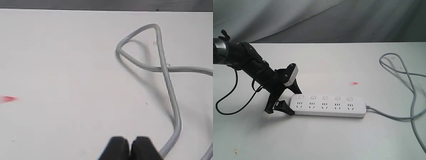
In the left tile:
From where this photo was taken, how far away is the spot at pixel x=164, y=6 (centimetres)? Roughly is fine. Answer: Around 95 centimetres.
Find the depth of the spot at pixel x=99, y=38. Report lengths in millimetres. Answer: 575 millimetres or so.
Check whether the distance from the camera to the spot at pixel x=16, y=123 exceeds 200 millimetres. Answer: Yes.
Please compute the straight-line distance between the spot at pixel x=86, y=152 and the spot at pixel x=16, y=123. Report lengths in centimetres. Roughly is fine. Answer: Approximately 9 centimetres.
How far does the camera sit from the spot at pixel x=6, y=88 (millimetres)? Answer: That's 468 millimetres.
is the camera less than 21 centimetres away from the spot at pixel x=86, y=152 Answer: No.
